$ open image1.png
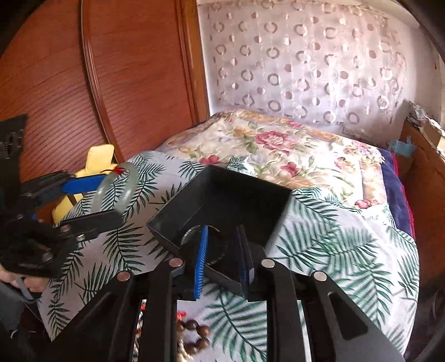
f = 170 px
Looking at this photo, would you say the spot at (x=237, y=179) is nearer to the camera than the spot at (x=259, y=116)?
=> Yes
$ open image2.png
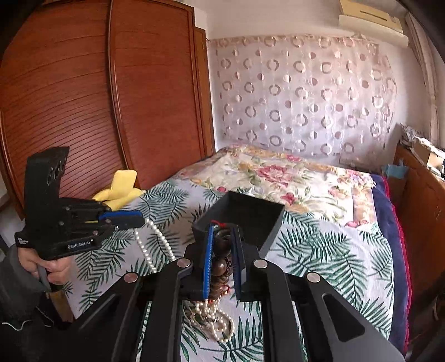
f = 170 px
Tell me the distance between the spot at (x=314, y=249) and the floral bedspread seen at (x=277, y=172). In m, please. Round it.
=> 0.93 m
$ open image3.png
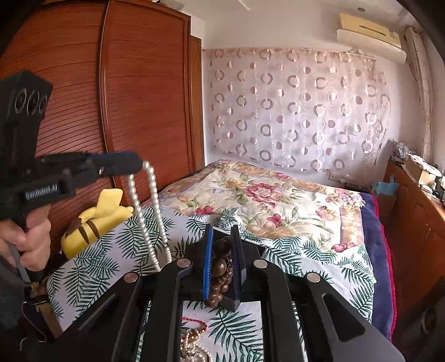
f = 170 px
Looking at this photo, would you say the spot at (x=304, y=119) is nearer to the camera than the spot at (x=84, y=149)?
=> No
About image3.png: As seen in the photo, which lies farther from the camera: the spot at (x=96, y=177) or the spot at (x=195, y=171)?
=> The spot at (x=195, y=171)
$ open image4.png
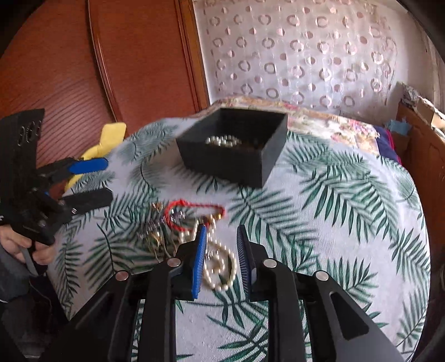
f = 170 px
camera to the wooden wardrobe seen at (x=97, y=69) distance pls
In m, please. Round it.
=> 0.55 m
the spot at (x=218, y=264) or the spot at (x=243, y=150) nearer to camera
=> The spot at (x=218, y=264)
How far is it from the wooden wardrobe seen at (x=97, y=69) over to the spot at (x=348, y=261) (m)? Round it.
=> 1.12 m
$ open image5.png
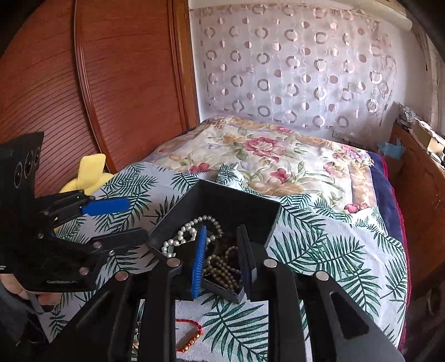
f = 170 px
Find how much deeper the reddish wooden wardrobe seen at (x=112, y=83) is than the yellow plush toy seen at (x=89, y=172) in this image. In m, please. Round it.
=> 0.14 m
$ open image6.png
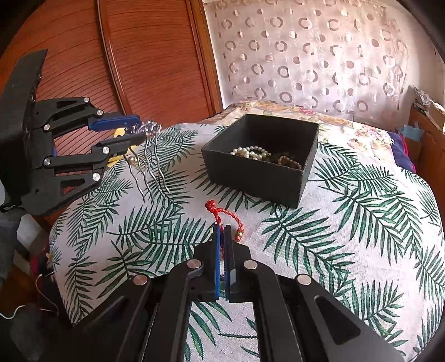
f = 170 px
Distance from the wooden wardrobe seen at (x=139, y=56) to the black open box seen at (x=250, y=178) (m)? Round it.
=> 1.00 m
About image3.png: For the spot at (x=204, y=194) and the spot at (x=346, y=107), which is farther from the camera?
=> The spot at (x=346, y=107)
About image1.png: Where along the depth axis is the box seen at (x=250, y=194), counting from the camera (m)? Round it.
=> 0.22 m
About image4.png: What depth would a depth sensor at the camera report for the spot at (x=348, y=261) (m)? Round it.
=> 0.12 m
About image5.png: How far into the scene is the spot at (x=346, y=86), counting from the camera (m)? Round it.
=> 1.15 m
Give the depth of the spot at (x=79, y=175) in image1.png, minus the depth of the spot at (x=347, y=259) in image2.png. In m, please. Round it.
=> 0.23 m
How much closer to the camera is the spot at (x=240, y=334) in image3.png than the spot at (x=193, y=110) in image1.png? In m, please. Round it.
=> 1.05 m
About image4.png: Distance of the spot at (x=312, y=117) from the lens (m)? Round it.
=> 1.02 m
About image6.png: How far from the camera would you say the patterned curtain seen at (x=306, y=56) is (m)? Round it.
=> 1.24 m
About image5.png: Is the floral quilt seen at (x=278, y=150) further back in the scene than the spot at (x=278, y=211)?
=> Yes
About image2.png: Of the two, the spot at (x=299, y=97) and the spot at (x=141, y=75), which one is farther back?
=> The spot at (x=299, y=97)
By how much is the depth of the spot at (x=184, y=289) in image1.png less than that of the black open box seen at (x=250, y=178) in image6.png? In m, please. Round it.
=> 0.13 m
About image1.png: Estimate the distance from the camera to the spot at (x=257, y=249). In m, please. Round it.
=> 0.09 m
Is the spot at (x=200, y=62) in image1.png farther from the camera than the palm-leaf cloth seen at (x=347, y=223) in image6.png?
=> Yes
